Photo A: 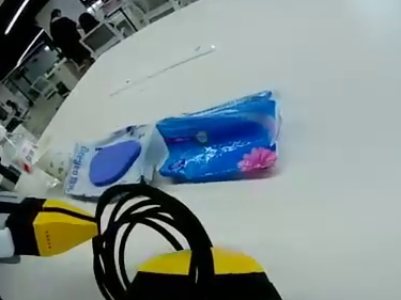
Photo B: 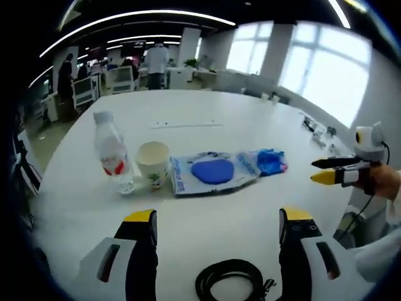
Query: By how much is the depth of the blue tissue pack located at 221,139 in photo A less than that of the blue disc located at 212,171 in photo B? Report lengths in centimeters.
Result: 7.7 centimetres
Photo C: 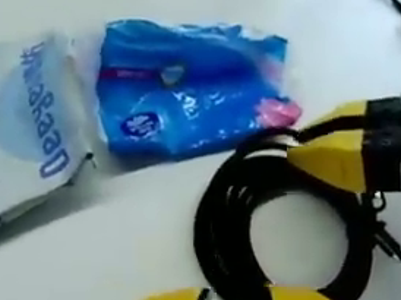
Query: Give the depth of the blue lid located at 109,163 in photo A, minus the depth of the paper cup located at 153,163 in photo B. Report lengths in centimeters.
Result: 10.0 centimetres
